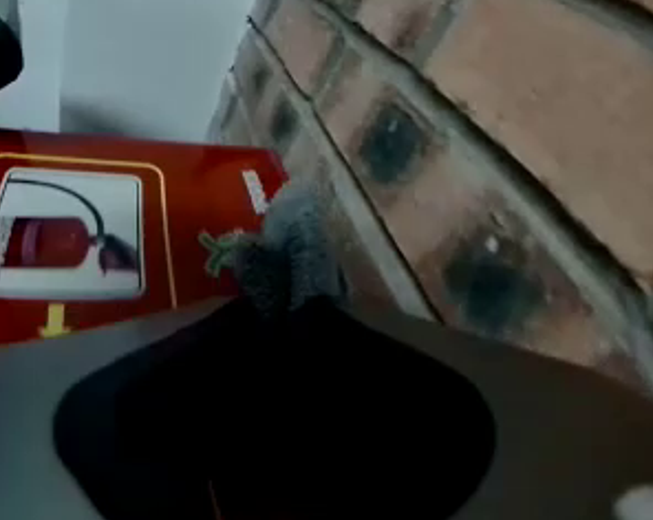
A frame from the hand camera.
I'd like the distance from the camera to the spot at column 431, row 344. In mm, please. 81
Between the spot at column 243, row 166 and the spot at column 325, row 135, how far is it in mm? 51
In this image, is the spot at column 243, row 166 over 70 millimetres away from the camera? True or false? true
Which has the lower depth value, the spot at column 303, row 296 or the spot at column 210, row 7? spot at column 303, row 296
Of the two, the spot at column 338, row 18 and the spot at column 294, row 305, which one is farther back? spot at column 338, row 18
The spot at column 210, row 7 is how far from the spot at column 338, row 18 in mm? 188
camera to the spot at column 325, row 135 distance pls
In mm, please. 182
